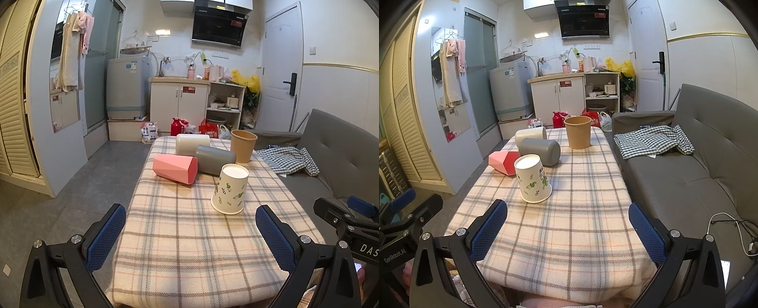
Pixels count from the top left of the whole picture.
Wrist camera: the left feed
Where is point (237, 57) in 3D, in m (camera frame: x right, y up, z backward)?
(0.727, 1.476, -2.002)

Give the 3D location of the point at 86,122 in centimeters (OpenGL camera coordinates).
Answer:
(-109.8, 35.1, -140.8)

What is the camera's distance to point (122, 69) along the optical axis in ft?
5.187

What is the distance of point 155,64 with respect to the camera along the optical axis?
2006 millimetres

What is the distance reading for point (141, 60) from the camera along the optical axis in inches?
63.04

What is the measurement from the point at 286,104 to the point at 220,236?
1.726m

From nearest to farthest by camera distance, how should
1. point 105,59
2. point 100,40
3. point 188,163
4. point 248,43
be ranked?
point 188,163
point 100,40
point 105,59
point 248,43

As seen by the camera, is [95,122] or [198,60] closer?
[95,122]

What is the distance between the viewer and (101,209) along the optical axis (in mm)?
876

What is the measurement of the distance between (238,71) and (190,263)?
2.434 meters

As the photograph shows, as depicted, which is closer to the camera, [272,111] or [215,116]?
[272,111]

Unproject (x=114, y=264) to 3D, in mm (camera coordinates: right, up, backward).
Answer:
(-110, -160, -171)

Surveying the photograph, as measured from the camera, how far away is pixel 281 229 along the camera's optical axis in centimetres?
7.0

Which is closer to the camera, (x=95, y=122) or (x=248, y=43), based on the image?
(x=95, y=122)

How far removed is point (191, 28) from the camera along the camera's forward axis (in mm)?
1807

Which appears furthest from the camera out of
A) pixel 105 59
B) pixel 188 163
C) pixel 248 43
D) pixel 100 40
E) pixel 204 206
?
pixel 248 43

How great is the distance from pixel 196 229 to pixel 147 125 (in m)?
1.761

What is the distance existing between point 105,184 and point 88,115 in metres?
0.848

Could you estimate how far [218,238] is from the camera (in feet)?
0.777

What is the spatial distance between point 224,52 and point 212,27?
16.77 inches

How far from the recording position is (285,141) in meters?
1.130

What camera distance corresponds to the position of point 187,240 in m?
0.231

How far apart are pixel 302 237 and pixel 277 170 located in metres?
0.928
